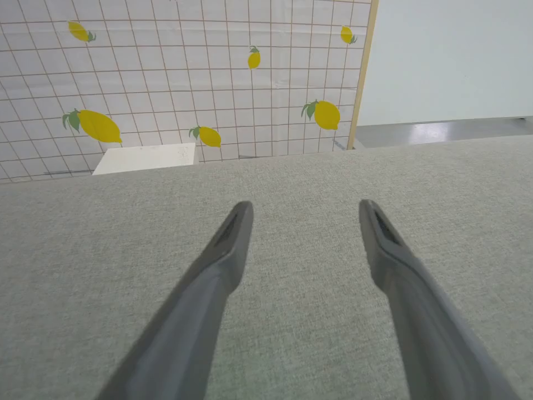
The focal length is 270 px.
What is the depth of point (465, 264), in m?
0.171
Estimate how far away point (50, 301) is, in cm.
14.2
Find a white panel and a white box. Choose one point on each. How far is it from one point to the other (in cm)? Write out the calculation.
White panel: at (473, 55), depth ~ 100.0 cm
White box: at (146, 158), depth ~ 69.1 cm
Gap across the image ~ 113.4 cm
Depth gap = 100.0 - 69.1 = 30.9 cm
Distance = sqrt(gap across the image**2 + depth gap**2) = sqrt(113.4**2 + 30.9**2) = 117.5 cm
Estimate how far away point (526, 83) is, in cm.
113.8
